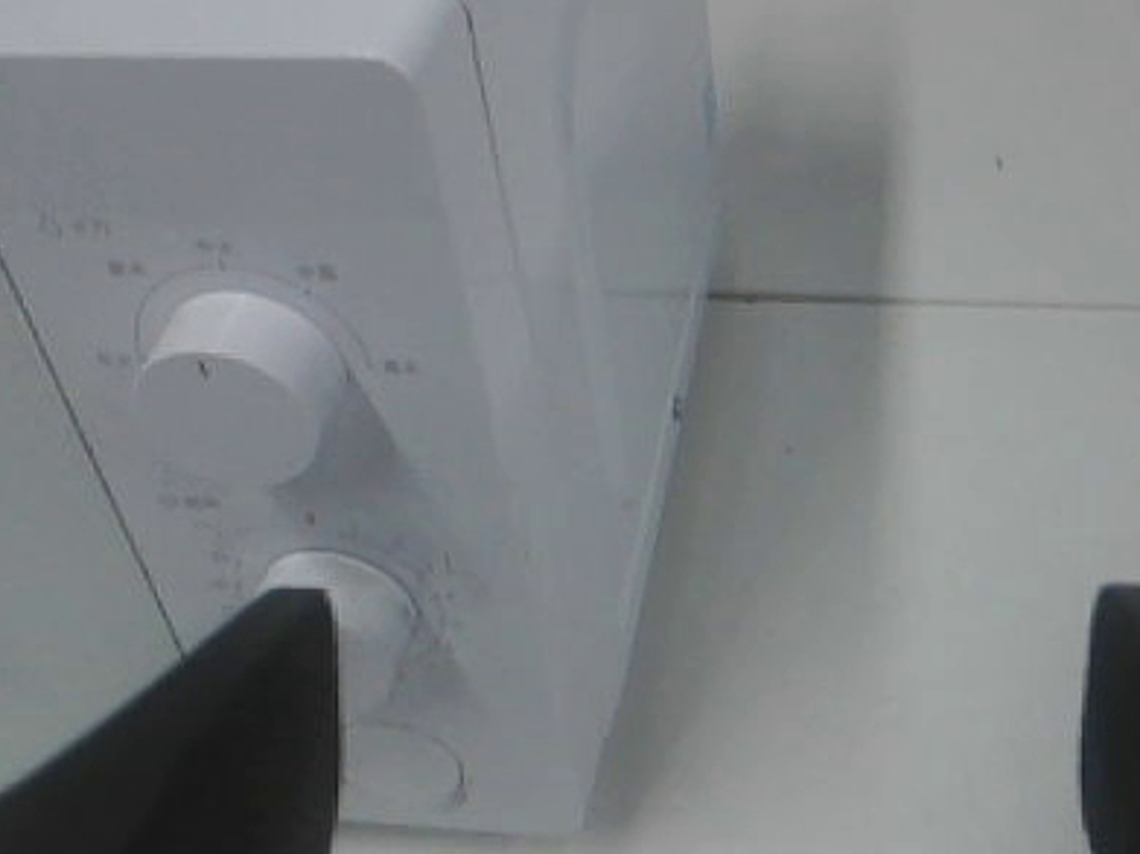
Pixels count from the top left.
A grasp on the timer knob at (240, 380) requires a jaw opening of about 3.5 cm.
